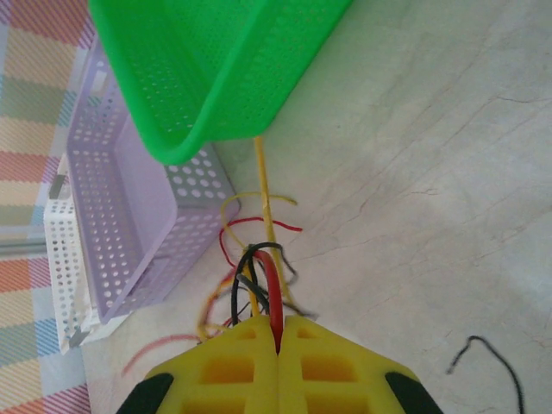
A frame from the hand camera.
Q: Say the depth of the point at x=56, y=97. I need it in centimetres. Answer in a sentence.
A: The point at x=56, y=97 has a depth from the camera of 59.7 cm.
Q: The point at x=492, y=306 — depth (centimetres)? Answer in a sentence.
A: From the viewpoint of this photo, the point at x=492, y=306 is 19.5 cm away.
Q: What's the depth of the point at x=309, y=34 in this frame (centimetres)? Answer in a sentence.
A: From the viewpoint of this photo, the point at x=309, y=34 is 24.8 cm away.
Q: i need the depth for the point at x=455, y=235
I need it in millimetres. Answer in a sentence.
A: The estimated depth of the point at x=455, y=235 from the camera is 210 mm.
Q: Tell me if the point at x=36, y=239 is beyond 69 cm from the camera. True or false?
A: true
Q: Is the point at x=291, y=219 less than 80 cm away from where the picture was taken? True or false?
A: true
